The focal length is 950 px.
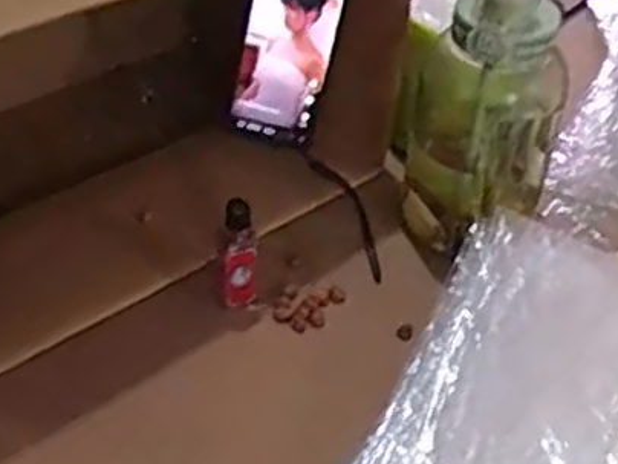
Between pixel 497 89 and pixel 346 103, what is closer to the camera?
pixel 497 89

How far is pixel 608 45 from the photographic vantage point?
1006 millimetres

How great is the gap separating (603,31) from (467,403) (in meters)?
0.585

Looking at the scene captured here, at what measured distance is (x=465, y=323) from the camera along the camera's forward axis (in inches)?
24.40

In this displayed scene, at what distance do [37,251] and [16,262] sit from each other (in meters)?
0.018

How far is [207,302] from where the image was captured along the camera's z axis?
0.695 metres

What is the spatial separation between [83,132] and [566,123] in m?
0.452

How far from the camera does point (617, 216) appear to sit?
797mm

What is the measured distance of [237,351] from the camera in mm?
675

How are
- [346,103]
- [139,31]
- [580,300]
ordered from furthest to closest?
[139,31] > [346,103] > [580,300]

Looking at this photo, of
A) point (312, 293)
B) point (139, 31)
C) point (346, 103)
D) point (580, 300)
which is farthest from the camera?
point (139, 31)

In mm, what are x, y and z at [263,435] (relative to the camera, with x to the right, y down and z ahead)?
(-30, 134, 628)

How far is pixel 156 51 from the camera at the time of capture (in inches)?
38.21

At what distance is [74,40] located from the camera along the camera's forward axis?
2.683 feet

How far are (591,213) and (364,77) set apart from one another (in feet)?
0.736

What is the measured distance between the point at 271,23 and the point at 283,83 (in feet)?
0.166

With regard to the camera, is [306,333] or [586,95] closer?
[306,333]

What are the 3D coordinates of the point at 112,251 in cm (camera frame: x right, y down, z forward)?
(-14.7, 1.5, 71.4)

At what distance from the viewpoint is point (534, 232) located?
66.4cm

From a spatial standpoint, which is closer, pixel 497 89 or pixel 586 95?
pixel 497 89

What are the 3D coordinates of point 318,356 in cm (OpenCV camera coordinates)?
(0.7, 8.8, 67.8)

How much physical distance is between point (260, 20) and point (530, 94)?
22.7cm

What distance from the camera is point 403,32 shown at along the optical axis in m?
0.732
